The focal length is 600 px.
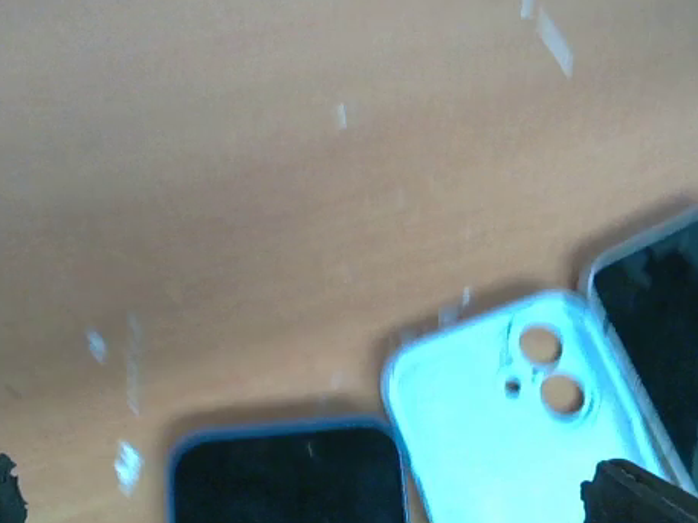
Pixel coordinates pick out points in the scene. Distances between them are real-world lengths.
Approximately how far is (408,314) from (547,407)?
5.6 cm

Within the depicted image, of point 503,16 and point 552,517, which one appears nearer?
point 552,517

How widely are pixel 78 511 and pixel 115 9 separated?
166 mm

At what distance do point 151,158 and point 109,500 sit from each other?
0.109 m

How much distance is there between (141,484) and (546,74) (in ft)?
0.670

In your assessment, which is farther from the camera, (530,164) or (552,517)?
(530,164)

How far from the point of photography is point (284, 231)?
0.656 ft

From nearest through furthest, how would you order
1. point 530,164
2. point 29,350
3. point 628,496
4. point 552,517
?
point 628,496 → point 29,350 → point 552,517 → point 530,164

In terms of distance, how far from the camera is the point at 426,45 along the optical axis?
0.747 feet

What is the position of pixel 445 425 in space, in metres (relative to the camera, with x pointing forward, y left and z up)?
(0.195, -0.031, -0.053)

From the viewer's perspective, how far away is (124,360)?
17.9cm

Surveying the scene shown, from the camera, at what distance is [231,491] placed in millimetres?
171

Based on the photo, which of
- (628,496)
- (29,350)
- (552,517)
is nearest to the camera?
(628,496)

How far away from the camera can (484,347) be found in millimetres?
204

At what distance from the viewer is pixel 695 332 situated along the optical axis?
0.706ft

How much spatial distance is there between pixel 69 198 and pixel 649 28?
0.231 m

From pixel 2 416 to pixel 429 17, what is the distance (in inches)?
7.96

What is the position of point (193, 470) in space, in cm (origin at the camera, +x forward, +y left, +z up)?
(17.2, 4.6, -6.2)

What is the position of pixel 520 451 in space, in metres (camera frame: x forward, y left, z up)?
(0.198, -0.055, -0.062)

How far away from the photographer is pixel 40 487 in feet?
0.545

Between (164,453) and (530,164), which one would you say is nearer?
(164,453)

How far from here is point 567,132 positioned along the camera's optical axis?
0.762ft

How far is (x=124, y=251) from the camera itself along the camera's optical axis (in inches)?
7.35
